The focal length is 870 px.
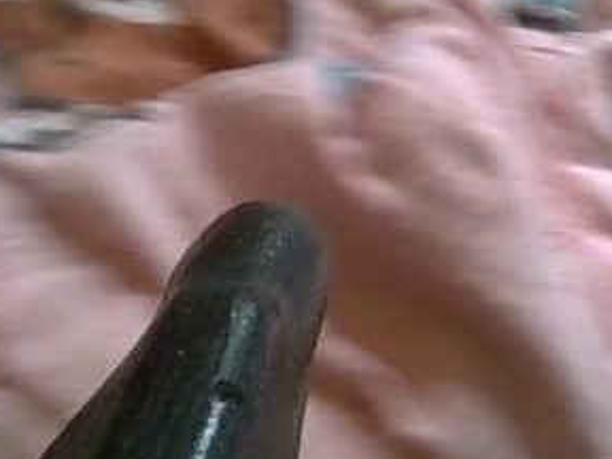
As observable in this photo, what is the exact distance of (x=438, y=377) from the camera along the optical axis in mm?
241

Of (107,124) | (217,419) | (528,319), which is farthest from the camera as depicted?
(107,124)

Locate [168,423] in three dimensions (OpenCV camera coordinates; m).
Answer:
(-0.010, 0.014, 0.062)

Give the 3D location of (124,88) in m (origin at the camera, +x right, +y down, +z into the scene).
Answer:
(-0.076, -0.059, 0.374)

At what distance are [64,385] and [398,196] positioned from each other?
10.4cm

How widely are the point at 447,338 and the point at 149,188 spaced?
10.5 cm

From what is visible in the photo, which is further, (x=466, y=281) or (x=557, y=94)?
(x=557, y=94)

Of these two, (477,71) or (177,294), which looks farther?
(477,71)

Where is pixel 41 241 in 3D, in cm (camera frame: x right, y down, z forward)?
(-7.6, 0.3, 26.1)

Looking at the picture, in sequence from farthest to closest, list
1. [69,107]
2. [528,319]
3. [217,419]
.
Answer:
[69,107] > [528,319] > [217,419]

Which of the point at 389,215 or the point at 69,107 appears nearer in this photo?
the point at 389,215

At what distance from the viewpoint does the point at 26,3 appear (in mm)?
401

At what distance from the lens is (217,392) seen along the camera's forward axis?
0.213ft

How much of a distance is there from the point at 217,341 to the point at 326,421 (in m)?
0.172

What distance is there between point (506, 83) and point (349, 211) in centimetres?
10.9

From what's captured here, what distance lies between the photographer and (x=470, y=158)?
0.847 feet

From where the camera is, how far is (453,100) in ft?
0.936

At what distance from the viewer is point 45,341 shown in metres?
0.239

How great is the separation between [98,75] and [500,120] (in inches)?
6.93

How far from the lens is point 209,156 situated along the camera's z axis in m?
0.296

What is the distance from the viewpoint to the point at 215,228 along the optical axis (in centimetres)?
10.4

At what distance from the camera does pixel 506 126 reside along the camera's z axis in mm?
298
